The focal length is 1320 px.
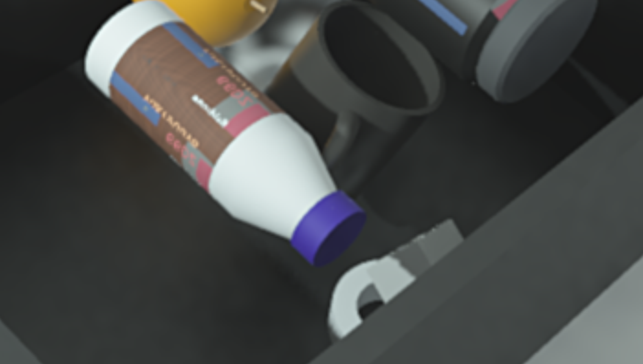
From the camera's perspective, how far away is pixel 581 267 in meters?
0.597

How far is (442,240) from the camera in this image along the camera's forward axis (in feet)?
1.983

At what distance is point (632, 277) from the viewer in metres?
0.685

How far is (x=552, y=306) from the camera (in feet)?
1.984

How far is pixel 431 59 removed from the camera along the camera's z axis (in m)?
0.622

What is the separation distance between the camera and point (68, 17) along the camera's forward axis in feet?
2.295

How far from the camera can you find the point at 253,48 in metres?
0.739

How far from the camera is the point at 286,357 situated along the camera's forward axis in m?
0.634

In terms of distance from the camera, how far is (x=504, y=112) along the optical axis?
0.741 metres
